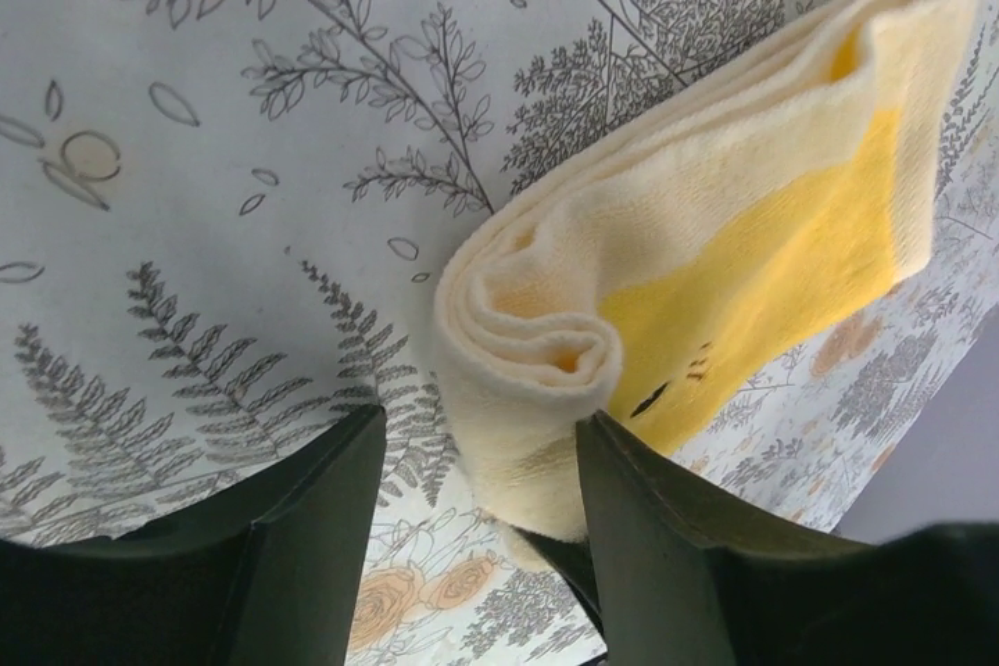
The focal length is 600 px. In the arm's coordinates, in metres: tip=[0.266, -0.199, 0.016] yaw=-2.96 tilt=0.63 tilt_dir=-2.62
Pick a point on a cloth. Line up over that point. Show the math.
Cloth: at (733, 222)
Where the gripper would land: (477, 417)
Error right in the picture ≈ 0.078 m
Error up in the picture ≈ 0.033 m
Picture right, in the arm's axes = (cos(yaw), sin(yaw)) = (cos(-2.96), sin(-2.96)) = (-0.984, -0.181)
Picture up, in the arm's axes = (-sin(yaw), cos(yaw)) = (0.181, -0.984)
Move = error right * picture right + error up * picture up = 0.078 * (-0.984, -0.181) + 0.033 * (0.181, -0.984) = (-0.071, -0.047) m
Goal = tip + move = (0.266, -0.199) + (-0.071, -0.047) = (0.195, -0.246) m
Length of the move = sqrt((-0.071)^2 + (-0.047)^2) = 0.085 m
Lined up before moving (within 0.02 m)? 0.085 >= 0.02, so no
